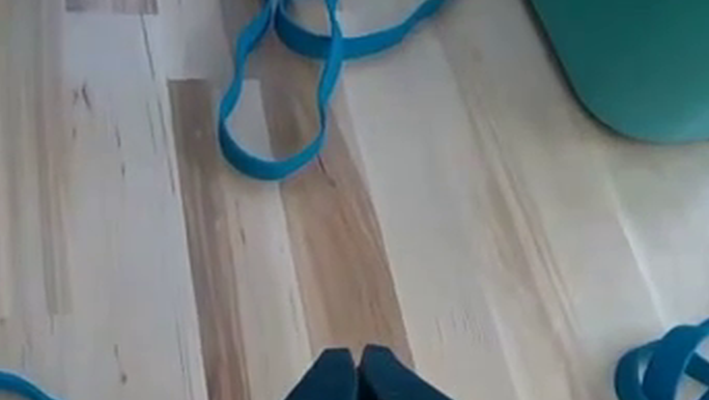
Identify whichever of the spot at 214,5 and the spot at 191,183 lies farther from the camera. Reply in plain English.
Checking the spot at 214,5 against the spot at 191,183, the farther from the camera turns out to be the spot at 214,5.
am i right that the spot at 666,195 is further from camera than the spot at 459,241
yes
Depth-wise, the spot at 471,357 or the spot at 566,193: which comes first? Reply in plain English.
Between the spot at 471,357 and the spot at 566,193, the one closer to the camera is the spot at 471,357.
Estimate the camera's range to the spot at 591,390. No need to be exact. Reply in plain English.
The distance from the camera to the spot at 591,390 comes out to 30 cm.
